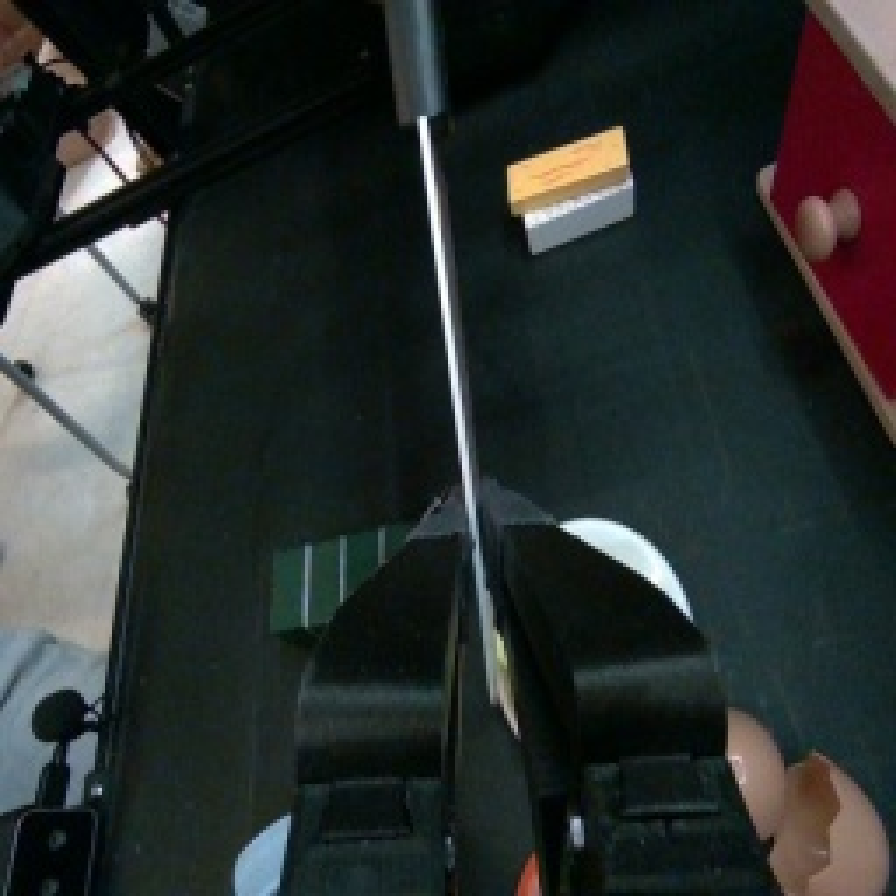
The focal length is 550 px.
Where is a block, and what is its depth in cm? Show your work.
Pixel: (603, 159)
Edges: (509, 191), (625, 153)
Apparent size = √((625 - 509)² + (191 - 153)²) = 122 px
Real size ≈ 7.5 cm
Depth = focal length × real size / apparent size = 550 × 7.5 / 122 = 33.8 cm
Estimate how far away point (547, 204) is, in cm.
36.2
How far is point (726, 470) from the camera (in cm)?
29.3
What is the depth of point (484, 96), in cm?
45.3
